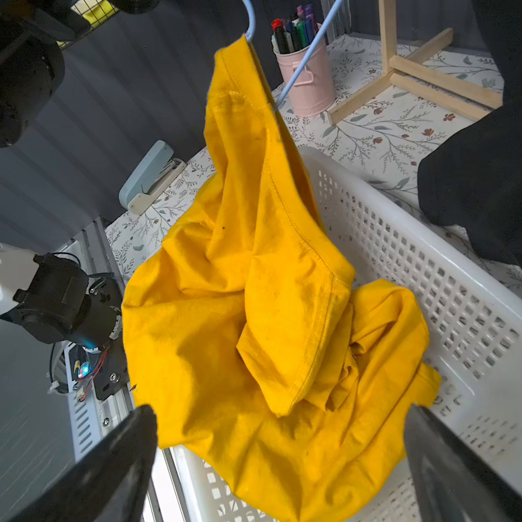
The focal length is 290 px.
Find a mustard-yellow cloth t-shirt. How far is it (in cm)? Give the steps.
Pixel: (280, 376)
Opposite edges: (132, 383), (337, 249)
Size in pixels = √((337 - 132)² + (383 - 249)²) = 245 px
True size ≈ 20.9 cm
Distance from the camera = focal length · true size / size in pixels = 290 · 20.9 / 245 = 24.7 cm
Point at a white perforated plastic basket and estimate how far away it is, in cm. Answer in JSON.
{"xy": [518, 392], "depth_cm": 20.8}
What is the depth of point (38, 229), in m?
0.603
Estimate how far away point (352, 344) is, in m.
0.291
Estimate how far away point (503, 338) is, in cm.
21.6
